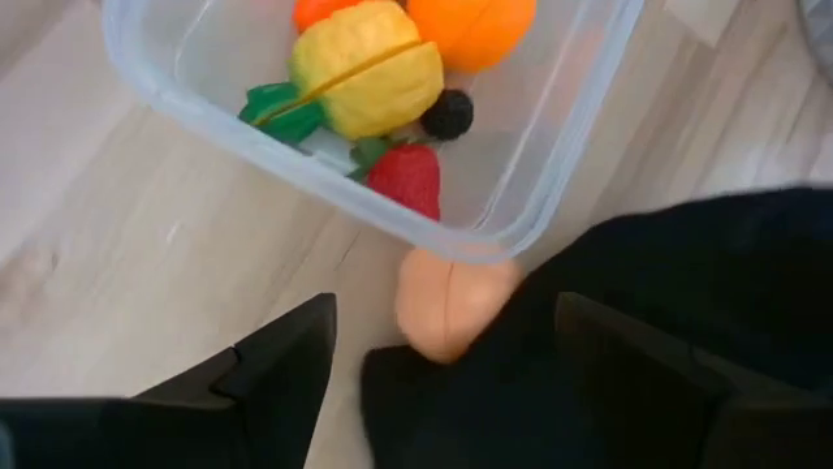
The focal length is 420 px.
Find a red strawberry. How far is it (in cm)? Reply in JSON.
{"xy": [406, 176], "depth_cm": 16.8}
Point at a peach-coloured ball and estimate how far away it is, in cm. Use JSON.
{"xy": [444, 306], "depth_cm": 15.1}
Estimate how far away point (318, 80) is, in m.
0.15
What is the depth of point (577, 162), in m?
0.22
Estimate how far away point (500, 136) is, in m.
0.21
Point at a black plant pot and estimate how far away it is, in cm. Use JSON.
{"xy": [677, 313], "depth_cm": 13.7}
